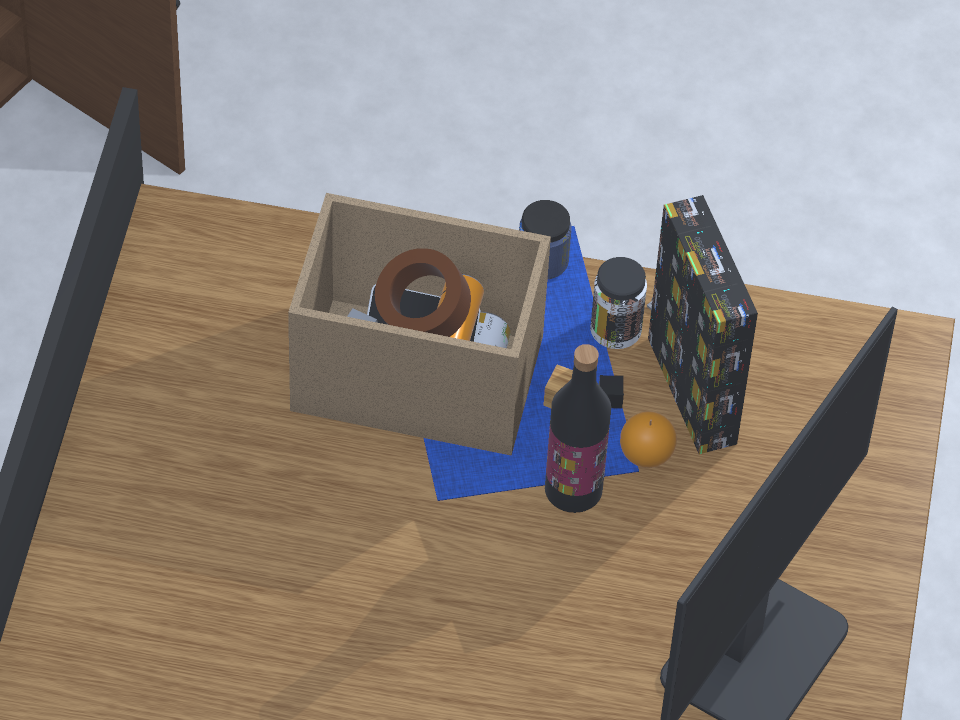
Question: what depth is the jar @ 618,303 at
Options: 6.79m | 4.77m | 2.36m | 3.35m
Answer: 4.77m

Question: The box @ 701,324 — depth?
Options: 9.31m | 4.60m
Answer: 4.60m

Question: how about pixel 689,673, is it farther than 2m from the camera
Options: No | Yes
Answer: Yes

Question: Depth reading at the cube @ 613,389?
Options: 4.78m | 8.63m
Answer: 4.78m

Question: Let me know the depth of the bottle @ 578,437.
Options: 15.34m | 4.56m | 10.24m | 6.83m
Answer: 4.56m

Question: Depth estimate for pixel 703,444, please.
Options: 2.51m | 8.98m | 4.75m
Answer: 4.75m

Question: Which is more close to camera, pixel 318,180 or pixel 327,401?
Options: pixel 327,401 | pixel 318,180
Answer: pixel 327,401

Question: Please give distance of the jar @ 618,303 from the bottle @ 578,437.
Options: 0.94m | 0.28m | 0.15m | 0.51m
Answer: 0.28m

